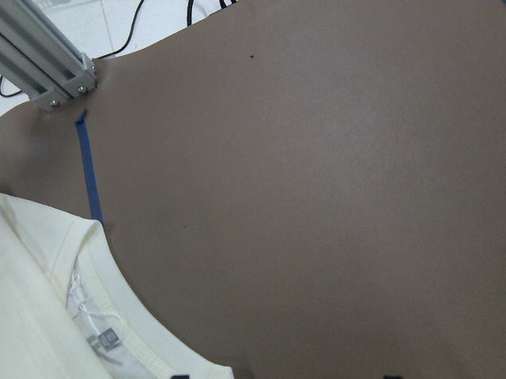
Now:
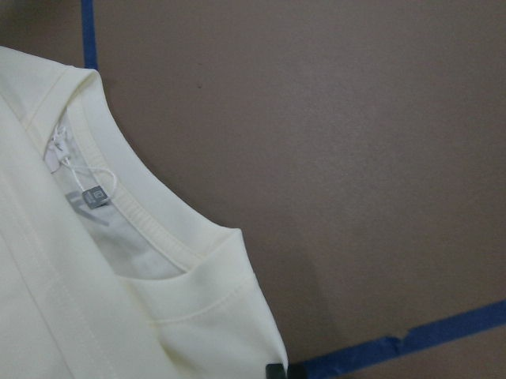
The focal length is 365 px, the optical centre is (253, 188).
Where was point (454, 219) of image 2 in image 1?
[394, 342]
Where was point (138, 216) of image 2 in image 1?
[144, 356]
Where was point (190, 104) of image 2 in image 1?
[176, 244]
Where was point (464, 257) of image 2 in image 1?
out of view
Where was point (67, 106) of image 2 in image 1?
[79, 255]
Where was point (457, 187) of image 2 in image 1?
[396, 311]
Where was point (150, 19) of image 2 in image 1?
[136, 160]
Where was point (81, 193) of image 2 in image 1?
[97, 337]
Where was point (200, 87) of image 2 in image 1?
[182, 226]
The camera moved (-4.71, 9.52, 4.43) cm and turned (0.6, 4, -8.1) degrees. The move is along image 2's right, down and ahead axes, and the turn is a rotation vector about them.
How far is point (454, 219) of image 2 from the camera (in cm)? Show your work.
In image 1: (394, 342)
Lens distortion: small
With the camera's turn undone = (394, 342) rotated by (-0.6, -4, 8.1) degrees = (343, 359)
Parallax in y = 359 - 219 = 140 px
Pixels from centre = 359 - 188 = 171 px
Depth = (focal length · move down - pixels from centre · move ahead) / parallax = (365 · 9.52 - 171 · 4.43) / 140 = (3474.8 - 757.53) / 140 = 2717.27 / 140 = 19.4 cm
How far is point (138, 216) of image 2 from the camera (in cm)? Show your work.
In image 1: (144, 356)
Lens distortion: small
With the camera's turn undone = (144, 356) rotated by (-0.6, -4, 8.1) degrees = (91, 346)
Parallax in y = 346 - 216 = 130 px
Pixels from centre = 346 - 188 = 158 px
Depth = (focal length · move down - pixels from centre · move ahead) / parallax = (365 · 9.52 - 158 · 4.43) / 130 = (3474.8 - 699.94) / 130 = 2774.86 / 130 = 21.3 cm
